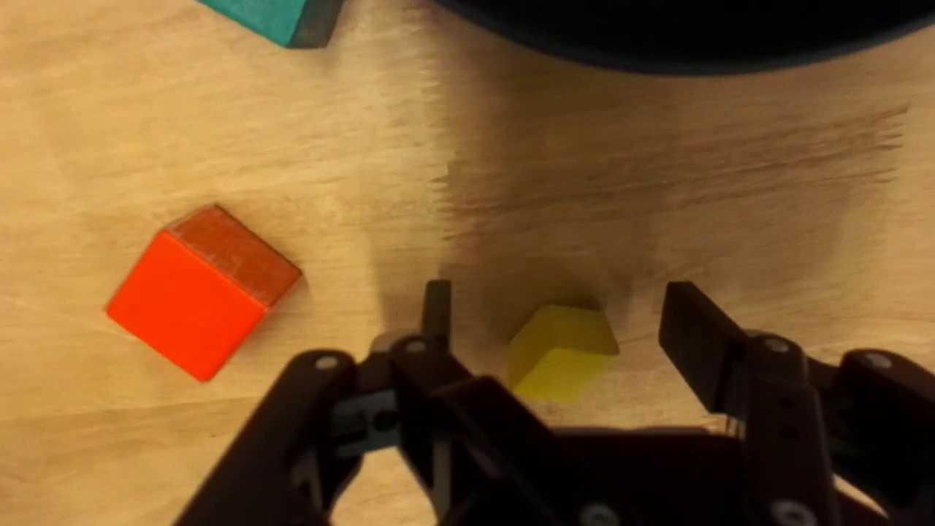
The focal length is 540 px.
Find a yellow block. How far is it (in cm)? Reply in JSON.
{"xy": [562, 354], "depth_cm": 15.3}
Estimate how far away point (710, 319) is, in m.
0.14
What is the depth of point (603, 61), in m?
0.09
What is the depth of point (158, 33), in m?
0.15
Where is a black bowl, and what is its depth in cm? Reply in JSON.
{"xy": [678, 64], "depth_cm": 8.8}
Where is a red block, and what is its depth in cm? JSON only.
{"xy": [198, 291], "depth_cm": 15.3}
